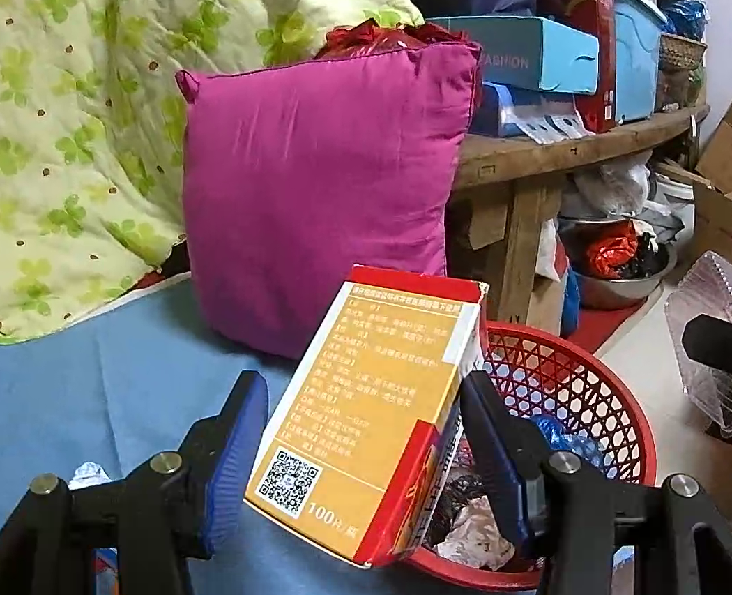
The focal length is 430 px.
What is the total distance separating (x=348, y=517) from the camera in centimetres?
9.5

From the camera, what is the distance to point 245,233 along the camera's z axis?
44.7 centimetres

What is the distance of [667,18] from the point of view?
0.954m

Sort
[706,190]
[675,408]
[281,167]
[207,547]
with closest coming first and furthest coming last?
[207,547], [281,167], [675,408], [706,190]

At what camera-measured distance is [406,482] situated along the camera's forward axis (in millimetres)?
95

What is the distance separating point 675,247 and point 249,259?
164.0cm

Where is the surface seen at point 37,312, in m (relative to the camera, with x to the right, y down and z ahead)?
(-0.677, 0.044, 0.693)

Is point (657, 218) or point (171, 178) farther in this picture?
point (657, 218)

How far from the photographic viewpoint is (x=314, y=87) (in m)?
0.387

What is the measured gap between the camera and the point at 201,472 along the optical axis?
7.7cm

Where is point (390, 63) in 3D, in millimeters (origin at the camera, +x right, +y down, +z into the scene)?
(23, -218, 358)

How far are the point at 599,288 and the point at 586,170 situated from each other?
0.365m

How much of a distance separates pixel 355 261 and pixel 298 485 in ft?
1.032

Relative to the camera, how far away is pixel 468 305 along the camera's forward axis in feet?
0.374

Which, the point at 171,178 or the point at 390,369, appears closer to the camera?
the point at 390,369

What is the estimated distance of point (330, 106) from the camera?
0.378 meters

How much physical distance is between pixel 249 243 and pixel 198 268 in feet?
0.416

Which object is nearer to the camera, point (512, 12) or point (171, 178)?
point (512, 12)

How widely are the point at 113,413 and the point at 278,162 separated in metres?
0.371

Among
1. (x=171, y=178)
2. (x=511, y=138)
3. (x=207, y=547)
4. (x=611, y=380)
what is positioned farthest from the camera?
(x=171, y=178)

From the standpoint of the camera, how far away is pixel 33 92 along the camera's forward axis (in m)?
0.676

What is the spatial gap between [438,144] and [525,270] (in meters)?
0.402

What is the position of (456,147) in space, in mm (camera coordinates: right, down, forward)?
(83, -136, 368)
